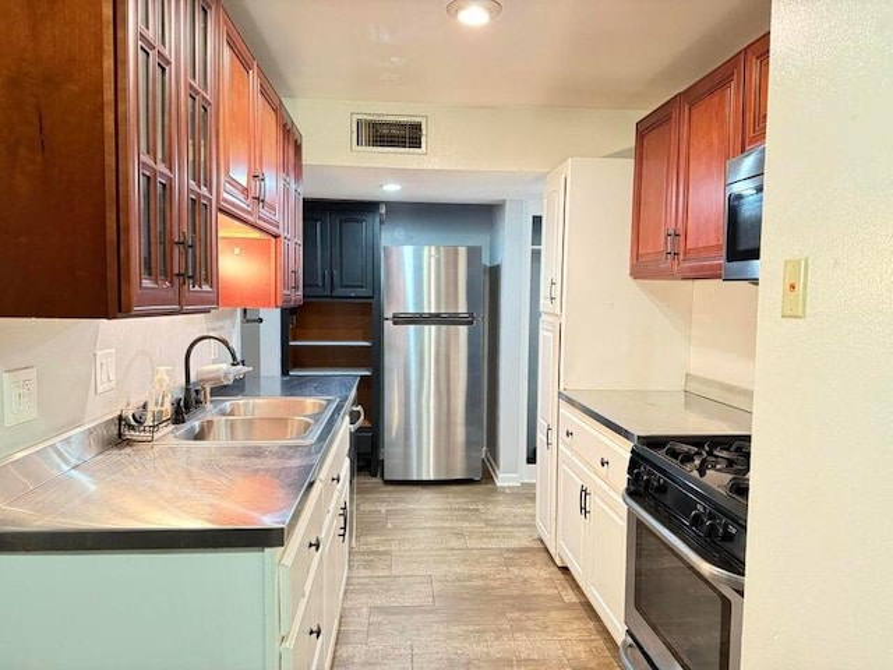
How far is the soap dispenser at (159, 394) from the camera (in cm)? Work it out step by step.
Opposite edges: (161, 365), (158, 423)
Actual size: about 18.5 cm
Size in the image = sqrt((161 - 158)^2 + (423 - 365)^2) = 58 px
Focal length: about 570 px
Distance = focal length * actual size / size in the image = 570 * 18.5 / 58 = 181.8 cm
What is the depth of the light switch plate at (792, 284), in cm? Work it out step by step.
Opposite edges: (795, 258), (793, 318)
Actual size: about 10.4 cm
Size in the image = sqrt((795 - 793)^2 + (318 - 258)^2) = 60 px
Distance = focal length * actual size / size in the image = 570 * 10.4 / 60 = 98.8 cm
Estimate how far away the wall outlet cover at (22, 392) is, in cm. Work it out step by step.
Opposite edges: (18, 368), (20, 424)
Actual size: about 12.6 cm
Size in the image = sqrt((20 - 18)^2 + (424 - 368)^2) = 56 px
Distance = focal length * actual size / size in the image = 570 * 12.6 / 56 = 128.2 cm
